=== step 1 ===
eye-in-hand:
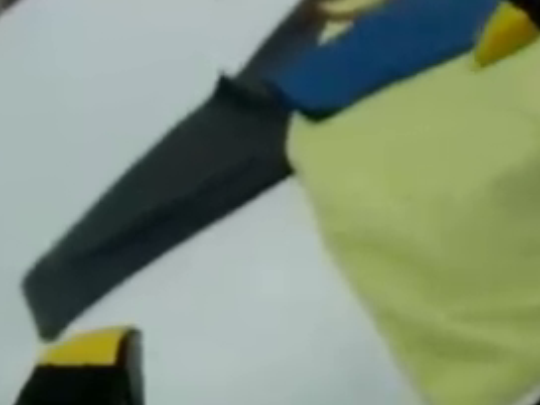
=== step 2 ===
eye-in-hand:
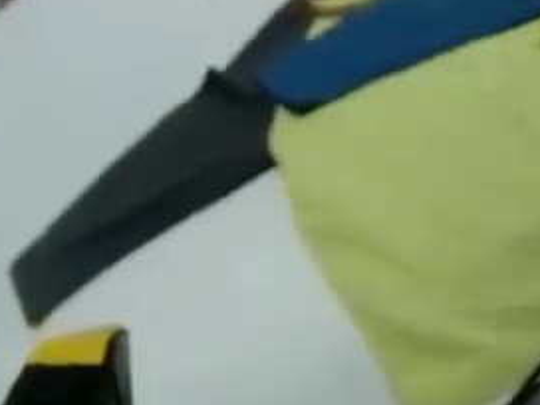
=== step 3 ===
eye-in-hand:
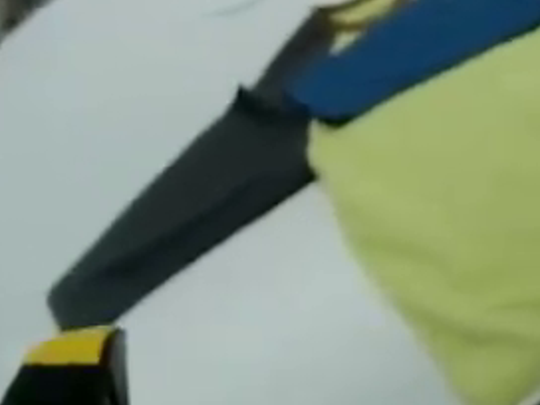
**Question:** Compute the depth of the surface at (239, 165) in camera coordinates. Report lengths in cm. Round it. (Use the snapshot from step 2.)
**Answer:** 37 centimetres.

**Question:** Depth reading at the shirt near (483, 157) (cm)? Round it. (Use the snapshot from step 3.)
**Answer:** It's about 31 centimetres away.

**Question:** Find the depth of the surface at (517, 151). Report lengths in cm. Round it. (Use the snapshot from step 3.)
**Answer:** I'd estimate 30 centimetres.

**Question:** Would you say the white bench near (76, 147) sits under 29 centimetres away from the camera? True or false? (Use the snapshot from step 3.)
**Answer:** false

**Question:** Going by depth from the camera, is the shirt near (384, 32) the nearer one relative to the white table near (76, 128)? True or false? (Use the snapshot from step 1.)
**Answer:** true

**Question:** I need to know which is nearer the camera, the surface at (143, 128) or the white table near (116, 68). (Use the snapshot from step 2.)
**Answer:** The surface at (143, 128), I think.

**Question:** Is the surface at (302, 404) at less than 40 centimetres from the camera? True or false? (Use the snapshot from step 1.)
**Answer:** true

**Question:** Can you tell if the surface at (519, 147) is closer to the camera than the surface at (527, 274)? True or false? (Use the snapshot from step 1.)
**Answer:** false

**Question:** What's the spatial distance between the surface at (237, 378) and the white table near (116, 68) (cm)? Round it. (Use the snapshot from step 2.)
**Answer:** Roughly 42 centimetres in a straight line.

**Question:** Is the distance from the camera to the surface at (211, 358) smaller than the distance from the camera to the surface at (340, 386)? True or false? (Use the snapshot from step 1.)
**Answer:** false

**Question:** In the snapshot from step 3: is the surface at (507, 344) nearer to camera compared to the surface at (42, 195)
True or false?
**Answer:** true

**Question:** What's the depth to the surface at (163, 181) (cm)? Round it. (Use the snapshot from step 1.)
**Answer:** It's 40 centimetres away.

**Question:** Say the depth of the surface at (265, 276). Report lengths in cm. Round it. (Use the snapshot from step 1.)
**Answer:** It's about 32 centimetres away.

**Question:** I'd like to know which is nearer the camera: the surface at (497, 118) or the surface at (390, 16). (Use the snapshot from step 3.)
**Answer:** Looks like the surface at (497, 118).

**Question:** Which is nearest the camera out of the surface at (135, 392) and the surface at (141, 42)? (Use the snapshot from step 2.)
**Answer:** The surface at (135, 392) sits closer.

